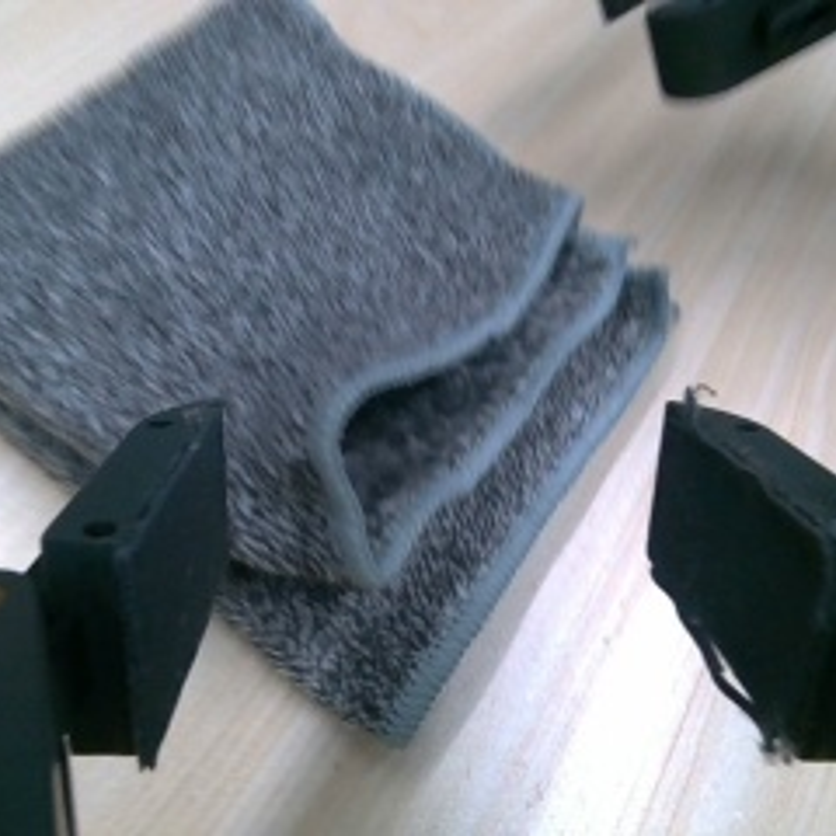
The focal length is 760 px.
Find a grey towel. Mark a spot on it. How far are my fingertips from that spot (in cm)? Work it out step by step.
Where the fingertips would meet: at (440, 468), depth ≈ 11.4 cm
Grey towel: at (249, 238), depth ≈ 18.0 cm
Ahead = object depth - fingertip depth = 18.0 - 11.4 = 6.6 cm
Right of the fingertips ≈ -4.0 cm
Down from the fingertips ≈ -5.0 cm
Straight-line distance = sqrt(ahead^2 + right^2 + down^2) = sqrt(6.6^2 + (-4.0)^2 + (-5.0)^2) = 9.2 cm
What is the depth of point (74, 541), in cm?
6.7
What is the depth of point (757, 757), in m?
0.15
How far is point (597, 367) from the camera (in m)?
0.19
